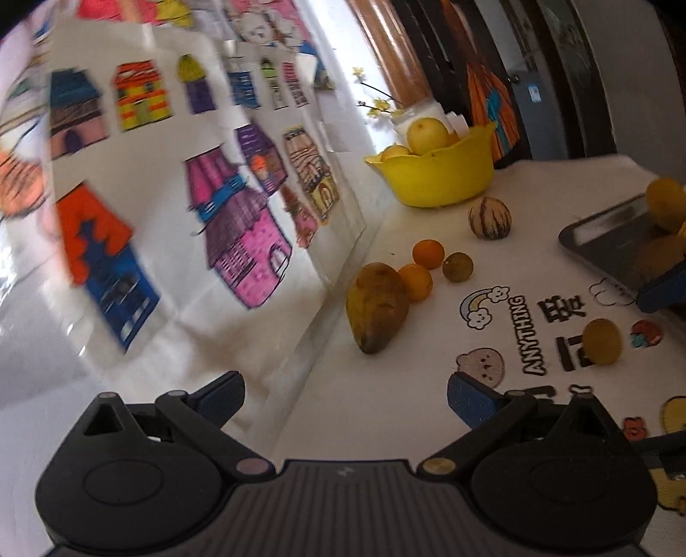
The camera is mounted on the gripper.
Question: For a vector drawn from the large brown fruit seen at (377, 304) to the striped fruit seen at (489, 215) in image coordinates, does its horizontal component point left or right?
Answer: Right.

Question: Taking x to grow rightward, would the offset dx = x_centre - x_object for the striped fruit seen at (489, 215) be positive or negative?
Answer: Negative.

